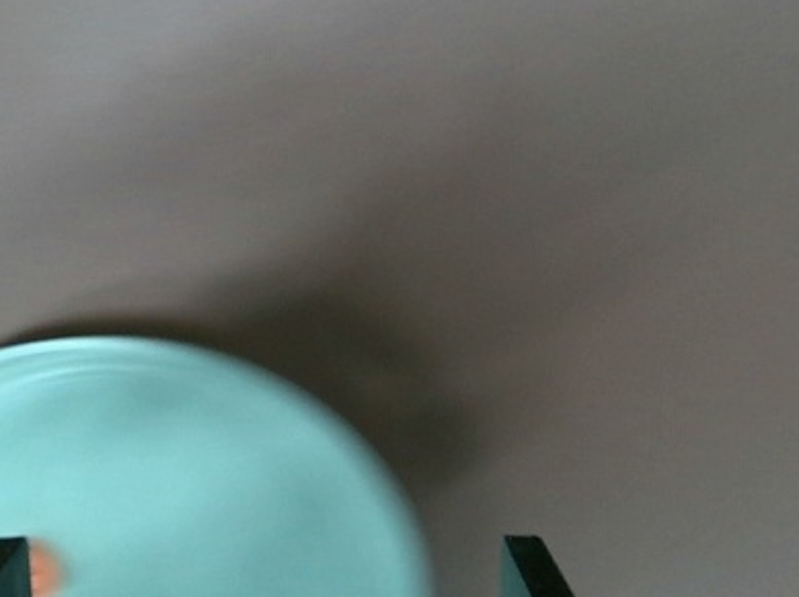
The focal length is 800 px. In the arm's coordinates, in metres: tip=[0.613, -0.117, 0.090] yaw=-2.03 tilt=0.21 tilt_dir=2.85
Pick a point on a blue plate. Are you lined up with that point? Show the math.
Blue plate: at (237, 542)
Going straight down, the gripper lands at: (273, 391)
Offset right in the image ≈ -0.015 m
Offset up in the image ≈ -0.064 m
Image right, in the arm's axes = (cos(yaw), sin(yaw)) = (cos(-2.03), sin(-2.03)) = (-0.443, -0.896)
Image up, in the arm's axes = (-sin(yaw), cos(yaw)) = (0.896, -0.443)
Move = offset right × image right + offset up × image up = -0.015 × (-0.443, -0.896) + (-0.064) × (0.896, -0.443) = (-0.051, 0.042) m
Target = tip + move = (0.613, -0.117) + (-0.051, 0.042) = (0.562, -0.075) m
Length of the move = √((-0.051)² + 0.042²) = 0.066 m
Lined up (within 0.02 m)? 0.066 ≥ 0.02, so no
